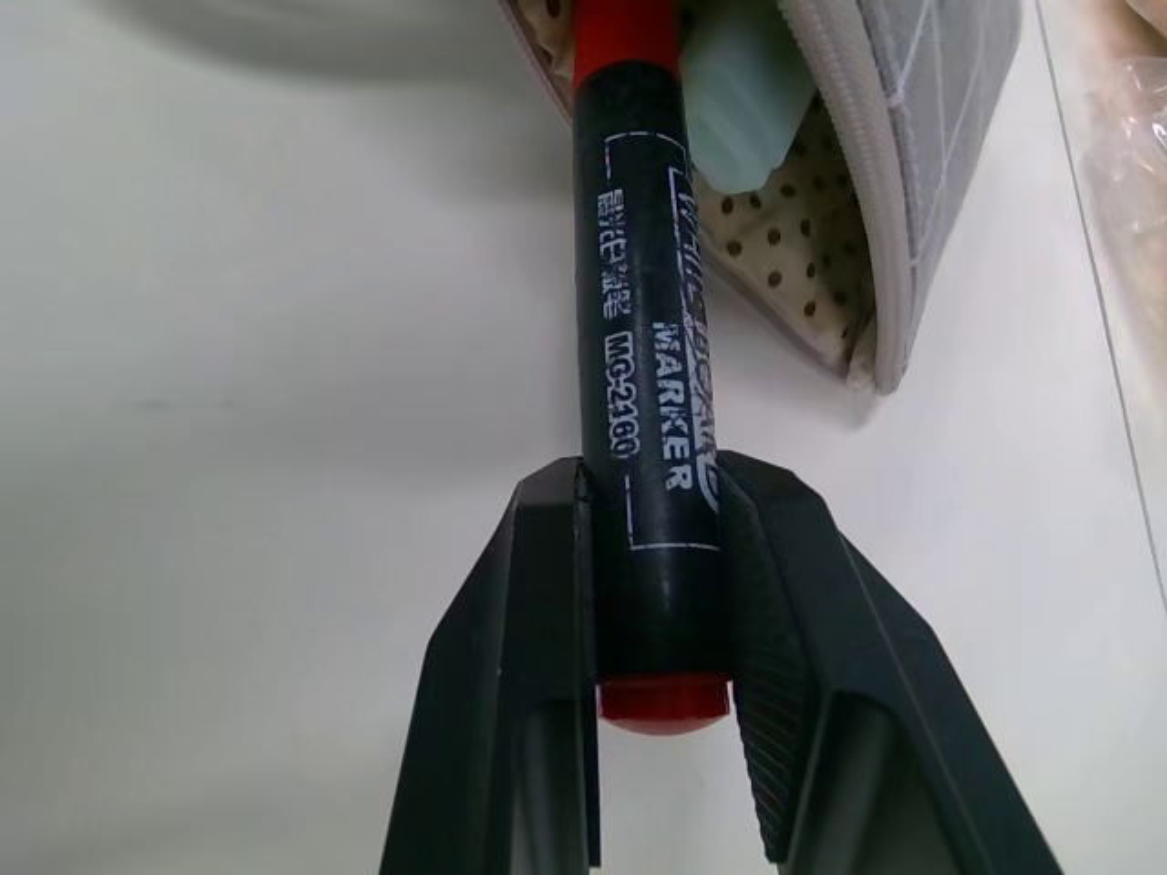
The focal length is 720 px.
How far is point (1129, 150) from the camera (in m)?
0.264
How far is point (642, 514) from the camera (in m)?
0.085
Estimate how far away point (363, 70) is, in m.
0.139
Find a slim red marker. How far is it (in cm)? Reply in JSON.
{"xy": [640, 345], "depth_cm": 9.3}
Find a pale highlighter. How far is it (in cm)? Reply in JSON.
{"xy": [744, 101], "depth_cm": 11.9}
